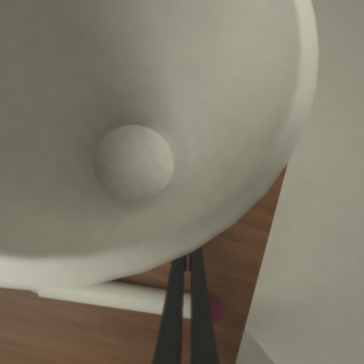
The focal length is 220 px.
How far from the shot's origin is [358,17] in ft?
3.499

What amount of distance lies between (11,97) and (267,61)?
6.6 cm

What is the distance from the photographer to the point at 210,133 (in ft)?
0.224

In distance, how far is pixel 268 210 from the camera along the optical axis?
13.4 centimetres

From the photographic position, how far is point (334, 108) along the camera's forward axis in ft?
3.199

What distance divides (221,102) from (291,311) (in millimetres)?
1013

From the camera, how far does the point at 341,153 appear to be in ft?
3.111

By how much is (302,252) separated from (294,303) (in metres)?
0.200

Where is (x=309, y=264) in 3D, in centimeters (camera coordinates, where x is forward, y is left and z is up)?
(86.0, -51.5, -33.5)

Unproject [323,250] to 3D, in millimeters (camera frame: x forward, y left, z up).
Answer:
(877, -589, -283)

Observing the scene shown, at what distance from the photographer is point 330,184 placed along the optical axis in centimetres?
92.1

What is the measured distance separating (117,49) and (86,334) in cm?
13.1

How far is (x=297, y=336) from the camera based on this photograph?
0.817 m

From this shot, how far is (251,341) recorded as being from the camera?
1.811 ft

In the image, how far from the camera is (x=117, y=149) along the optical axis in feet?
0.402

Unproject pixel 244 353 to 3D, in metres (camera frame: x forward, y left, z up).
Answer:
(0.516, -0.151, -0.411)
